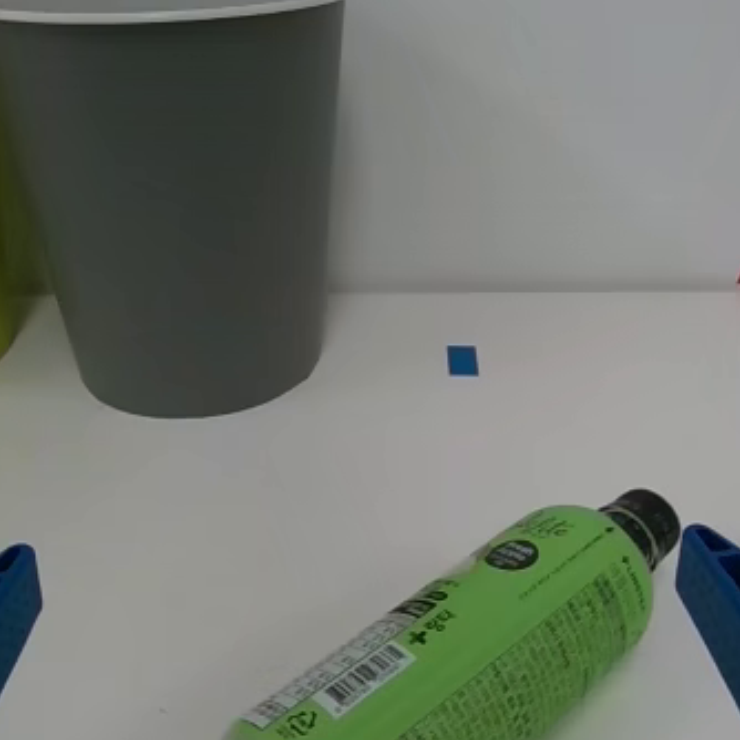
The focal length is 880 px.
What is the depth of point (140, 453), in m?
0.480
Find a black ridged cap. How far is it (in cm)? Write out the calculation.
Pixel: (650, 521)
Endpoints: (625, 495), (671, 549)
Span in the image = sqrt((671 - 625)^2 + (549 - 495)^2) = 71 px
True span ≈ 2.8 cm
Distance from the camera = focal length * true span / span in the image = 880 * 2.8 / 71 = 34.7 cm
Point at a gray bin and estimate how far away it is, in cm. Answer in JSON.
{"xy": [176, 178], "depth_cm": 43.2}
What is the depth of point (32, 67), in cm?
40.9
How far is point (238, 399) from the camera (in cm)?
51.2
